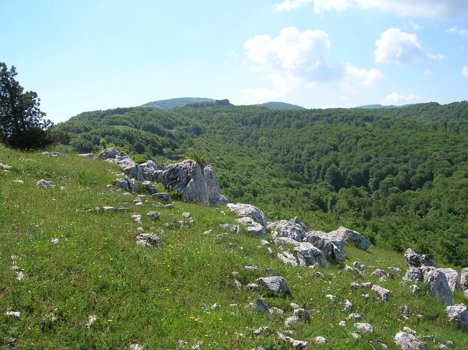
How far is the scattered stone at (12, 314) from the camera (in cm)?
574.6
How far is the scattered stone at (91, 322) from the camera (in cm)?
615.2
